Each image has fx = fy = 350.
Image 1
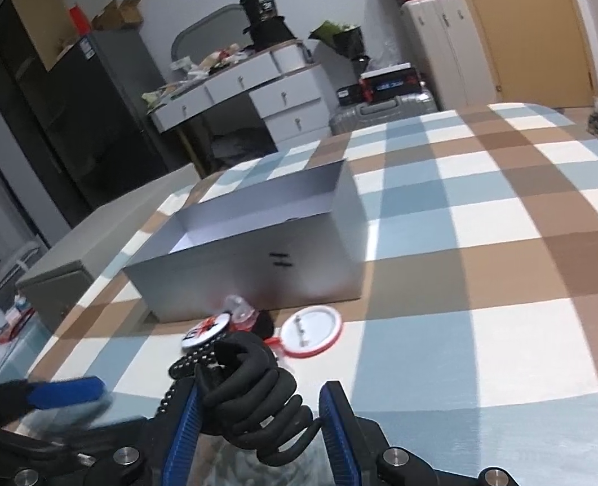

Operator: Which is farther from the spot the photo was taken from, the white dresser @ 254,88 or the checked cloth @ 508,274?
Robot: the white dresser
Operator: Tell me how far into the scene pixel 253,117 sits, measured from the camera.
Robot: 2.127 metres
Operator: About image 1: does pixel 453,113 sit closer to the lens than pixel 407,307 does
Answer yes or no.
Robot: no
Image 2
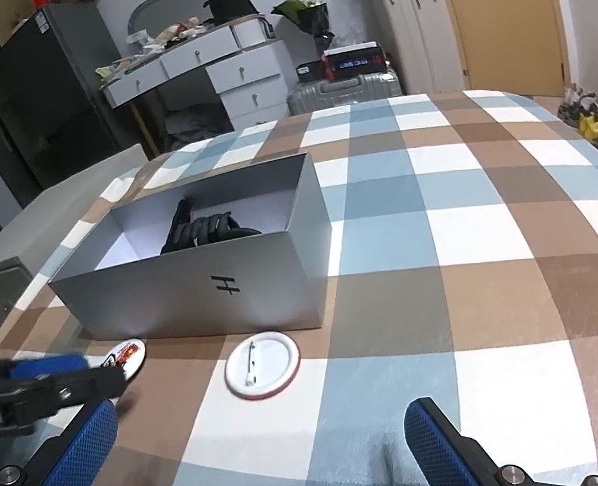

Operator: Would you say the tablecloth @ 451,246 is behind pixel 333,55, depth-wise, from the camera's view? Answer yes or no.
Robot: no
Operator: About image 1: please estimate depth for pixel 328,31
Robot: 1.563 metres
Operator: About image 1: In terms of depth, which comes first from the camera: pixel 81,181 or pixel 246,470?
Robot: pixel 246,470
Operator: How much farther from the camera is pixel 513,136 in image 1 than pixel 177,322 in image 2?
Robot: 0.165 metres
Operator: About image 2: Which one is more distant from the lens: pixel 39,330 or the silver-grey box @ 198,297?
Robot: pixel 39,330
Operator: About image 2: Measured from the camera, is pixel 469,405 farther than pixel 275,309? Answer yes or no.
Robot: no
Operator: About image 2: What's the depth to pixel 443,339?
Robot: 0.155 metres
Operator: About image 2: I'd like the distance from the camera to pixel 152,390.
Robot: 0.176 metres
